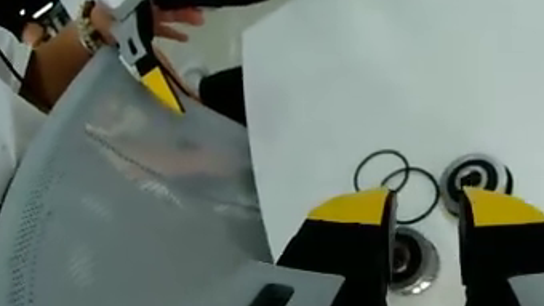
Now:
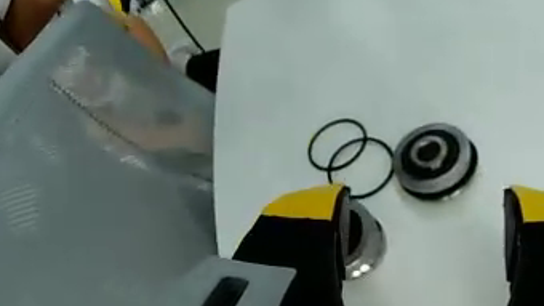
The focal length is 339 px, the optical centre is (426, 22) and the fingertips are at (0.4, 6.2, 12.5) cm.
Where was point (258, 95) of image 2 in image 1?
[293, 128]
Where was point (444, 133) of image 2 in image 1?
[483, 163]
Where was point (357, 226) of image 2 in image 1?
[416, 249]
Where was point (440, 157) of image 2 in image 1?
[482, 185]
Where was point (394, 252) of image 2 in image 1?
[446, 270]
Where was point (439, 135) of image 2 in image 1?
[479, 165]
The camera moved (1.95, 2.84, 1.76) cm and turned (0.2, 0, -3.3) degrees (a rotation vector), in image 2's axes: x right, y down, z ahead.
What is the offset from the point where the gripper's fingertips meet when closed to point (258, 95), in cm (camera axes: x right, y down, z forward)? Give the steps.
Match in image 1: (293, 128)
Lens distortion: too large to triangulate
Depth by eye ≈ 28.1 cm
Right of the camera ≈ -15.5 cm
Down from the camera ≈ 6.7 cm
Offset = (right, down, depth) − fingertips = (-15.5, 6.7, 28.1) − (0.4, 6.2, 12.5) = (-15.9, 0.5, 15.6) cm
Would the fingertips close on that exact spot? no
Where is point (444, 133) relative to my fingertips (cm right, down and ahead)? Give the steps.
Match in image 1: (483, 163)
Lens distortion: too large to triangulate
Depth by eye ≈ 17.0 cm
Right of the camera ≈ 0.9 cm
Down from the camera ≈ 5.8 cm
Offset = (right, down, depth) − fingertips = (0.9, 5.8, 17.0) − (0.4, 6.2, 12.5) = (0.5, -0.4, 4.5) cm
Would the fingertips close on that exact spot? no
